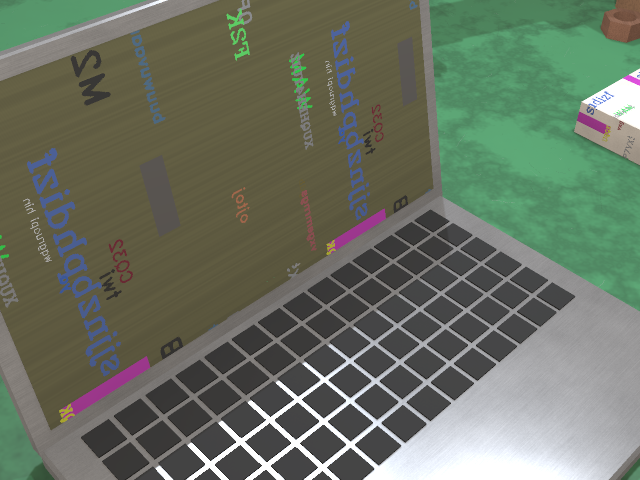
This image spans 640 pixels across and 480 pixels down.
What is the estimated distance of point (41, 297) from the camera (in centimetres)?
37.5

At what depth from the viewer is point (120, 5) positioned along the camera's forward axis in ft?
2.63

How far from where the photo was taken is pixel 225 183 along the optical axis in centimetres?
42.8

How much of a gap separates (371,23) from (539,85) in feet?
0.91

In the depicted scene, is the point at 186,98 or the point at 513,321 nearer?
the point at 186,98

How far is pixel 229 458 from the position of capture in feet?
1.31

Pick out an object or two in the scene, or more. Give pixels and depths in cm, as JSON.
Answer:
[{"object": "nut", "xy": [621, 25], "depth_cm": 74.9}]

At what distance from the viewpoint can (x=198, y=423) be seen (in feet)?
1.36

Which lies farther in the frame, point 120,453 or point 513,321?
point 513,321

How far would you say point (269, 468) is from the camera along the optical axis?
396 mm

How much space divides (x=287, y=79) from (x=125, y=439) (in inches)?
7.87

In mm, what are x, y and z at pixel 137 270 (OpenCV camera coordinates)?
(-89, 15, 407)

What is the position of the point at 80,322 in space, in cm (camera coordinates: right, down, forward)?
(-11.3, 3.9, 39.3)

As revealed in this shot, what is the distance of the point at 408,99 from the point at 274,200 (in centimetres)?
11.4

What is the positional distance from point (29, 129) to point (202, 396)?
16.2cm

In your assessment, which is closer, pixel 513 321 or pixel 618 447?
pixel 618 447

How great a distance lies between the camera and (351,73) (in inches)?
18.35

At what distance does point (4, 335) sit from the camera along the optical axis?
14.51 inches
